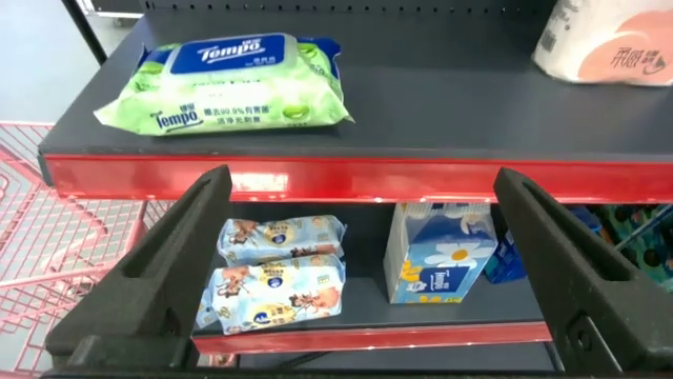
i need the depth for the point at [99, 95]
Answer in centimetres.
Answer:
34.3 cm
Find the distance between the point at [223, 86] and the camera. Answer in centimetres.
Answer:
27.2 cm
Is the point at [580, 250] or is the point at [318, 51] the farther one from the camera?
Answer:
The point at [318, 51]
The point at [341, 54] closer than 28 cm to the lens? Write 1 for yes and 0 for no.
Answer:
0
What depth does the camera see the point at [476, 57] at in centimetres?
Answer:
42.4 cm
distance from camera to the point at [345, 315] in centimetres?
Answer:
62.6 cm
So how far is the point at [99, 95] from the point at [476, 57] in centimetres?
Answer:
42.2 cm
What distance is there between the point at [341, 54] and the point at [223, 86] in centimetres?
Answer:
19.0 cm
